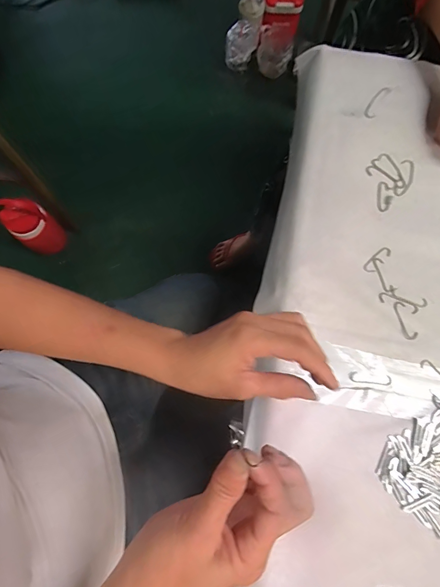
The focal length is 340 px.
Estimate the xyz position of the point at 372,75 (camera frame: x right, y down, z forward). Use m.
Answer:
(0.202, -0.290, 0.456)

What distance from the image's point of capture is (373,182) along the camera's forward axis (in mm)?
426

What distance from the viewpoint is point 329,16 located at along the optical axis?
1.07 metres

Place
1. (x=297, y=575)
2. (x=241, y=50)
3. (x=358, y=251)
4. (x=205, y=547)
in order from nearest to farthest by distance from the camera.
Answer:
(x=205, y=547), (x=297, y=575), (x=358, y=251), (x=241, y=50)

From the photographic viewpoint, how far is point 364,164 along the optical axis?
1.405 feet

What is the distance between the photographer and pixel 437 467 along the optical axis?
1.157 feet

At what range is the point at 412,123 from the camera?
44.2 centimetres

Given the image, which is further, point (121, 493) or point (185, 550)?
point (121, 493)

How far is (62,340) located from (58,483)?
13.2 centimetres

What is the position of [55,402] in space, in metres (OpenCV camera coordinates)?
(-0.170, 0.112, 0.355)

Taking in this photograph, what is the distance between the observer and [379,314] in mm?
387

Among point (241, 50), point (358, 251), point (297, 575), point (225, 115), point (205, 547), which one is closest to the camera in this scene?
point (205, 547)

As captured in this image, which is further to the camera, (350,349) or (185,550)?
(350,349)

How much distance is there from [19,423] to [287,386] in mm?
257

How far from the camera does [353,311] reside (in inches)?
15.30

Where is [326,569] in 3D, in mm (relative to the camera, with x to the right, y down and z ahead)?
(103, 267, 332)

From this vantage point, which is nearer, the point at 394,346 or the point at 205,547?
the point at 205,547

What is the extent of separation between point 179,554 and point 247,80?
1648 millimetres

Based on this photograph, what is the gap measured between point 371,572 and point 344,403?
0.518 ft

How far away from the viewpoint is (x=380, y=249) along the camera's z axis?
40.7 cm

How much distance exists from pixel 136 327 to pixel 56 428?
0.14 meters

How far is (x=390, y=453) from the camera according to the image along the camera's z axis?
0.35 m

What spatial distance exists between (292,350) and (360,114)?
358mm
